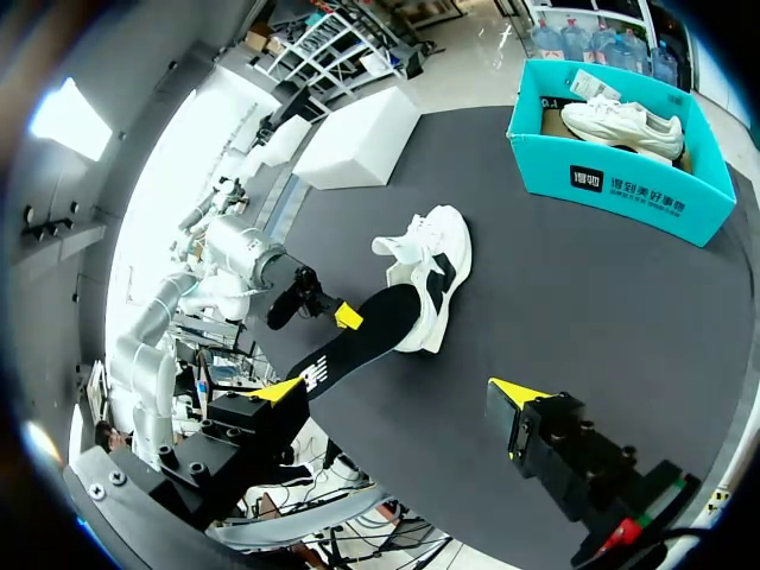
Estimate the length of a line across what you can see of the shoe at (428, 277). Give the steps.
Actual span ~ 23.5 cm
Opposite edges: (415, 214), (442, 338)
Span in pixels = sqrt((442 - 415)**2 + (338 - 214)**2) = 127 px
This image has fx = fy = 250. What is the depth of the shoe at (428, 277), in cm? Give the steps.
Depth = focal length * actual span / span in pixels = 250 * 23.5 / 127 = 46.3 cm
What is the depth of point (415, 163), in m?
0.618
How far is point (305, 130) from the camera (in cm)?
130.4
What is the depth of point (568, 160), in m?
0.272
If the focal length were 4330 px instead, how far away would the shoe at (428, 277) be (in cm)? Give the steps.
Depth = focal length * actual span / span in pixels = 4330 * 23.5 / 127 = 801.2 cm
